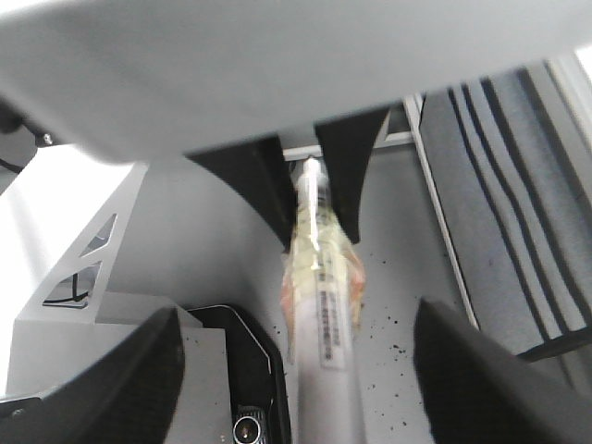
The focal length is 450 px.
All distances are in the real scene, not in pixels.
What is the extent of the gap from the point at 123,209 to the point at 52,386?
197 millimetres

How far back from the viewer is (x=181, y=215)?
1.192 m

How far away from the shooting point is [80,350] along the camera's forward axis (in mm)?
519

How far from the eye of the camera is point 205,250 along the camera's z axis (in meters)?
1.146

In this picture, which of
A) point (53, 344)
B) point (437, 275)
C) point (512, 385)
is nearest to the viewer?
point (512, 385)

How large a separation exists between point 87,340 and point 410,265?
75.2 centimetres

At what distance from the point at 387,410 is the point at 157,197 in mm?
771

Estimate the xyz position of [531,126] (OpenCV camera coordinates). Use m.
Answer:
(0.210, -0.078, 0.414)

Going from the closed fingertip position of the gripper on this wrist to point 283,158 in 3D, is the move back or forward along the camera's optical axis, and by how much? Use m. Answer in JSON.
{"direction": "forward", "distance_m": 0.042}

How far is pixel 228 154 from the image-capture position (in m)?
0.124

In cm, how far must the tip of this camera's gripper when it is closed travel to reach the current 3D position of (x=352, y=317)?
1.7

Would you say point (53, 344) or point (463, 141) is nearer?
point (53, 344)

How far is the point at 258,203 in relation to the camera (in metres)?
0.141

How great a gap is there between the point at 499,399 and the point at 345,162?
0.241ft

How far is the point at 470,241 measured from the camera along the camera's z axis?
58.3 cm

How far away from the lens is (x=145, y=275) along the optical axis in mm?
1127

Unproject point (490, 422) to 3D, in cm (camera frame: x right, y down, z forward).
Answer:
(3.2, 3.5, 7.7)

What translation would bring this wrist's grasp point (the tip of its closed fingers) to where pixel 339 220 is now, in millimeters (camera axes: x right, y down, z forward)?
(12, -29, 34)

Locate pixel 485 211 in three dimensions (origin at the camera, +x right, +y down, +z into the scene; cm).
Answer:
(21.2, -0.1, 52.2)

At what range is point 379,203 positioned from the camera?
1159mm

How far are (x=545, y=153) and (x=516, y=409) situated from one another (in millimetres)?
386

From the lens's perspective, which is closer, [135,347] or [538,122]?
[135,347]

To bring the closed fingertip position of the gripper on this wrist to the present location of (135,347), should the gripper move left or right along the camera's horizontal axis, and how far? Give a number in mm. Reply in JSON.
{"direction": "left", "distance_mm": 34}

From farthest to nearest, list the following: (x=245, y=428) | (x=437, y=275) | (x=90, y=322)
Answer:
(x=437, y=275) > (x=245, y=428) > (x=90, y=322)

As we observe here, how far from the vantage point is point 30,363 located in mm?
451

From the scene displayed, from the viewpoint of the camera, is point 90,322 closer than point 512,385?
No

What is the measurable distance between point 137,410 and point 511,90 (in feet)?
1.471
